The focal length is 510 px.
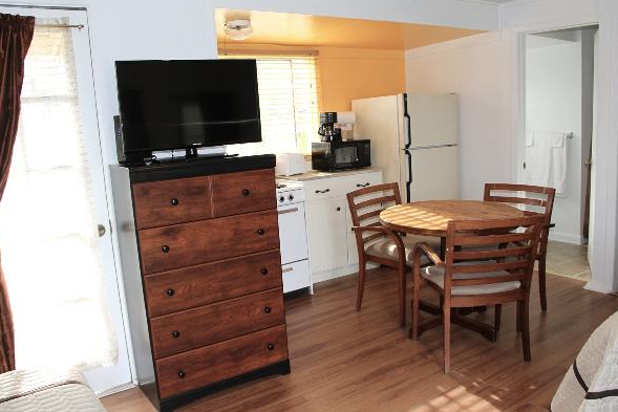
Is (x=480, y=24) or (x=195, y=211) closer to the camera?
(x=195, y=211)

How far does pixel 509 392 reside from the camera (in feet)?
8.74

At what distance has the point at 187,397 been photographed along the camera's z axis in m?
2.71

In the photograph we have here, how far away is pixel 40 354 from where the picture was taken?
2.68 metres

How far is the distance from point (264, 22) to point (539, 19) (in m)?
2.39

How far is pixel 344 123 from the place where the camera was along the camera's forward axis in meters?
5.03

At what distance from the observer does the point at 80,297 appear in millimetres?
2784

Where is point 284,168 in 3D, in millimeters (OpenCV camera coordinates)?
(-219, -342, 4604)

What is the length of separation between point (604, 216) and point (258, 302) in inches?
112

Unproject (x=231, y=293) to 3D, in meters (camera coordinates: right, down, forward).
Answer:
(-0.42, 0.47, 2.77)

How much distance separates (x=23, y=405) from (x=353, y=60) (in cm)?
442

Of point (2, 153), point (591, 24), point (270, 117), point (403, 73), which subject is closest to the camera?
point (2, 153)

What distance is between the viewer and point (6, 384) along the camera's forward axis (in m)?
1.81

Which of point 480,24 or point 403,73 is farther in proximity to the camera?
point 403,73

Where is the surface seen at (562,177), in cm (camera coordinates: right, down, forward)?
(273, -30, 547)

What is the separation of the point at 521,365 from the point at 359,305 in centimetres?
131

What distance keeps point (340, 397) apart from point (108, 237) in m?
1.56

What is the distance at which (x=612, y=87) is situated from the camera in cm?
378

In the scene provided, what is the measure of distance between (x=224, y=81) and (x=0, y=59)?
42.7 inches

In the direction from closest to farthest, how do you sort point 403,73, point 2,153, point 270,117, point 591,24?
point 2,153 → point 591,24 → point 270,117 → point 403,73

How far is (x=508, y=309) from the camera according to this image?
3779 millimetres

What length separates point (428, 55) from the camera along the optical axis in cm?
536

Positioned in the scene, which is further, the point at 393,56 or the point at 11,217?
the point at 393,56
